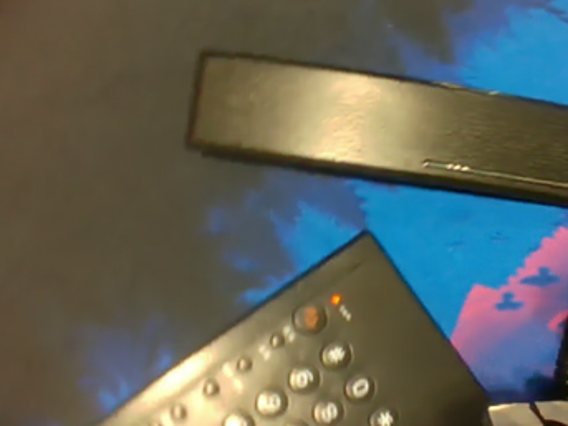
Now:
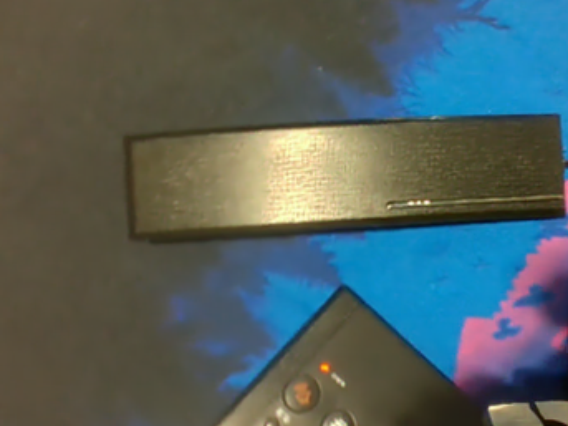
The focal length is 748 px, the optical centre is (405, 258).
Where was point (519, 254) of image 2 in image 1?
[536, 236]
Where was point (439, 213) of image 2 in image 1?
[470, 180]
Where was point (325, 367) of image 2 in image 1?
[336, 299]
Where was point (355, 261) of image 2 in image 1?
[383, 209]
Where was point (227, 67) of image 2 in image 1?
[304, 6]
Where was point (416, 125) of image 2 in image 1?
[469, 94]
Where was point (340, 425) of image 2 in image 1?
[338, 353]
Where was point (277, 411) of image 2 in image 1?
[284, 329]
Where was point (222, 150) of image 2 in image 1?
[286, 80]
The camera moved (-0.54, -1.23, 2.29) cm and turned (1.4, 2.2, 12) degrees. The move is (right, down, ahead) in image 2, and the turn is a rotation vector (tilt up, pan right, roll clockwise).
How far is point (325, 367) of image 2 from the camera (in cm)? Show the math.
Same point in image 1: (336, 299)
Lens distortion: small
Without the rotation = (336, 299) rotated by (-1.4, -2.2, -12) degrees = (319, 334)
Disparity in y = 334 - 367 = -33 px
Pixels from centre = 334 - 258 = 76 px
Depth = (focal length × move down - pixels from centre × move ahead) / disparity = (748 × (-1.23) - 76 × 2.29) / (-33) = (-920.04 - 174.04) / (-33) = -1094.08 / (-33) = 33.2 cm
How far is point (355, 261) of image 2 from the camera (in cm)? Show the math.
Same point in image 1: (383, 209)
Lens distortion: small
Without the rotation = (383, 209) rotated by (-1.4, -2.2, -12) degrees = (347, 236)
Disparity in y = 236 - 261 = -25 px
Pixels from centre = 236 - 258 = -22 px
Depth = (focal length × move down - pixels from centre × move ahead) / disparity = (748 × (-1.23) - (-22) × 2.29) / (-25) = (-920.04 - (-50.38)) / (-25) = -869.66 / (-25) = 34.8 cm
